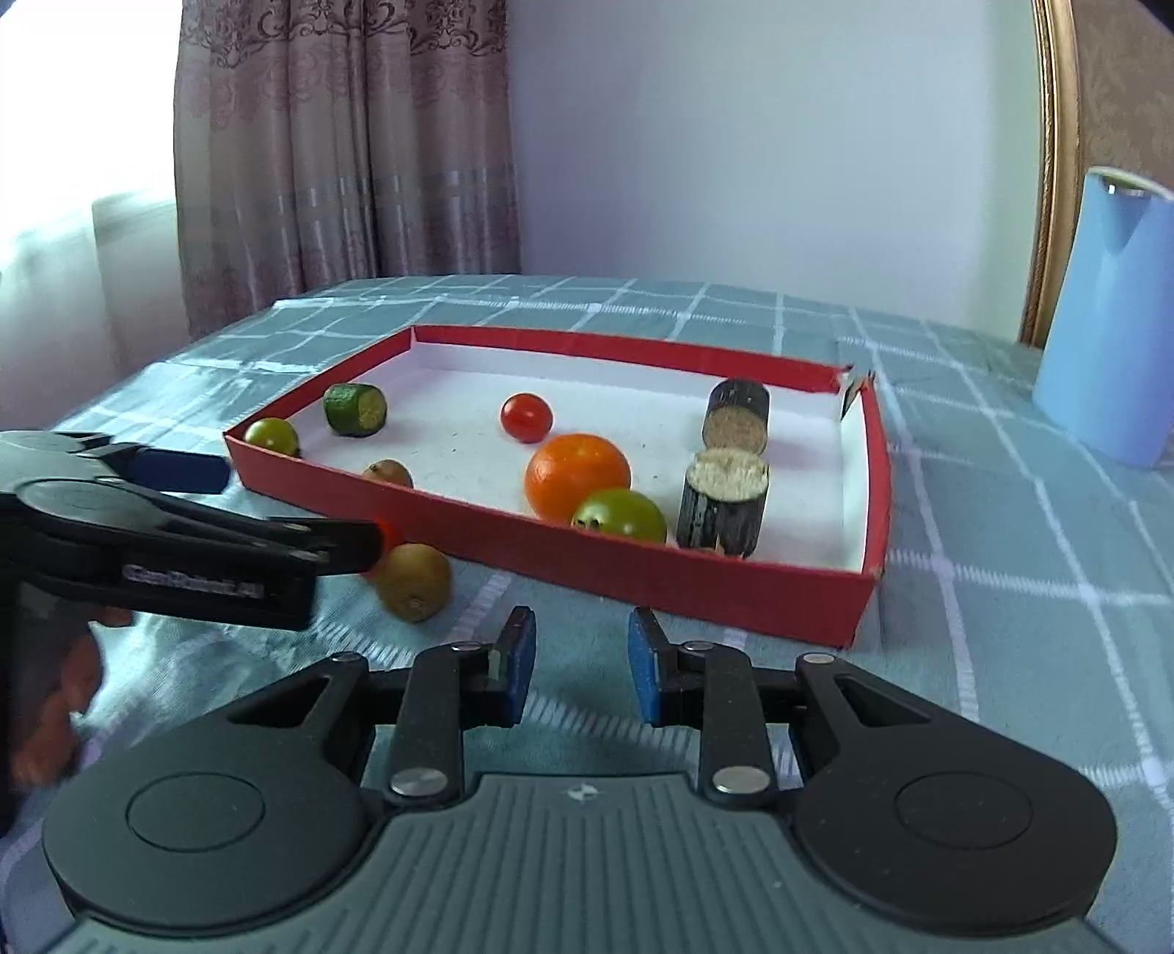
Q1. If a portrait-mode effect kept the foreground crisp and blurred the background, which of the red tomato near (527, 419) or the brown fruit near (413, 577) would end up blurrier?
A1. The red tomato

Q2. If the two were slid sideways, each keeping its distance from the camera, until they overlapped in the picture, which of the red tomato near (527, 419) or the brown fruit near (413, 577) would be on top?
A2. The brown fruit

